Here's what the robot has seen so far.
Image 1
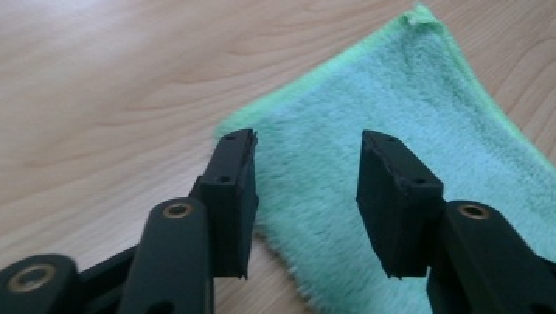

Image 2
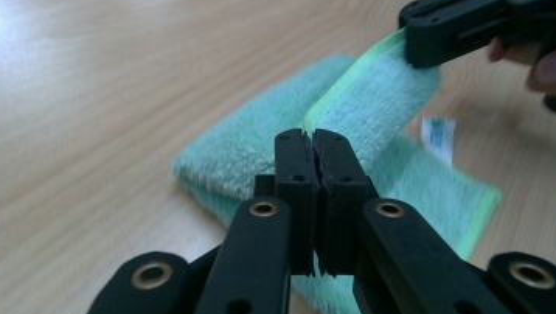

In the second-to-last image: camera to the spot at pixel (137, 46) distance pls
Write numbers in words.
Fifteen centimetres
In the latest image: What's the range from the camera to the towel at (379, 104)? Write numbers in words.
Fourteen centimetres
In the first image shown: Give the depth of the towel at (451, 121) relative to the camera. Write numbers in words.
Sixteen centimetres
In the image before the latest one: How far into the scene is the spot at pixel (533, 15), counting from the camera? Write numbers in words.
Twenty-two centimetres
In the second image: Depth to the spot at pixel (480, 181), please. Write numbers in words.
Twenty-one centimetres
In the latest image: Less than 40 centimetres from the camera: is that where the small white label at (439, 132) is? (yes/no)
Yes
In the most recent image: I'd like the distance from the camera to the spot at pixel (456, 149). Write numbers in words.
Twenty-two centimetres
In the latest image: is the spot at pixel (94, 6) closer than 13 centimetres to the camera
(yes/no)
No
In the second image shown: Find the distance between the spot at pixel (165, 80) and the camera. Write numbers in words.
Twenty-two centimetres
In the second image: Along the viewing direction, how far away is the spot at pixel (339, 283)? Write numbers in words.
Thirteen centimetres
